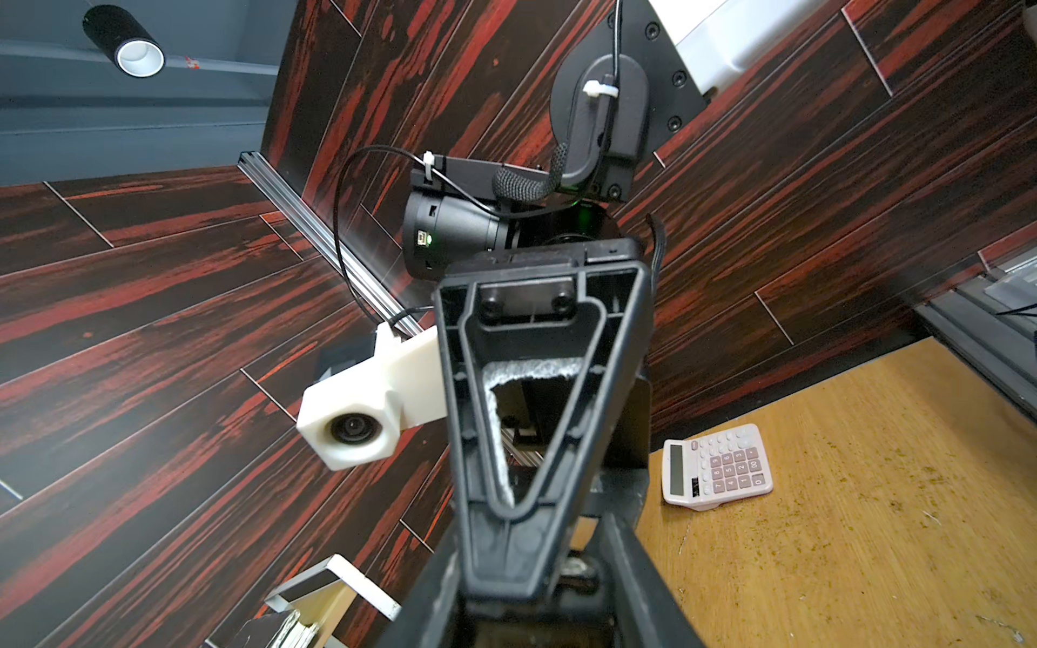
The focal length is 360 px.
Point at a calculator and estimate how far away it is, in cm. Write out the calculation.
Location: (714, 466)
Opposite edges: (707, 435), (721, 503)
Span in pixels = √((721 - 707)² + (503 - 435)²) = 69 px
Physical span ≈ 10.0 cm
Depth = focal length · physical span / span in pixels = 360 · 10.0 / 69 = 52.2 cm
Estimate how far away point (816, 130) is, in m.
0.432
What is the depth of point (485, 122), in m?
0.542
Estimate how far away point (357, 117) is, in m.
0.614
